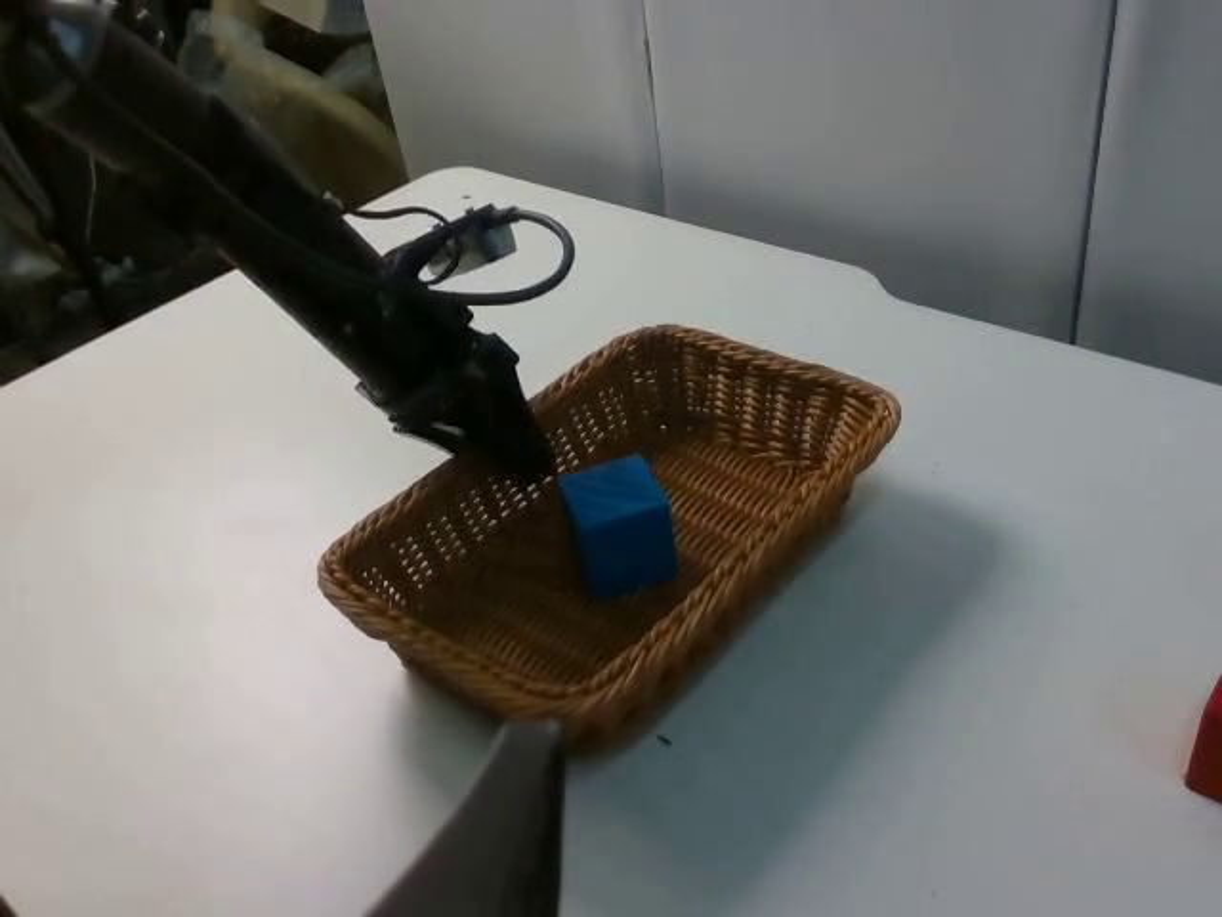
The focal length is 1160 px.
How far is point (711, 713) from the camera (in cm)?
57.2
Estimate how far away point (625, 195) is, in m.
1.157
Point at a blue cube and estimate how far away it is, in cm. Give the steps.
Pixel: (617, 505)
Edge pixels: (605, 462), (639, 587)
Span in the image = √((639 - 605)² + (587 - 462)²) = 130 px
True span ≈ 7.1 cm
Distance from the camera = focal length × true span / span in the image = 1160 × 7.1 / 130 = 63.4 cm
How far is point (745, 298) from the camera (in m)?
0.912
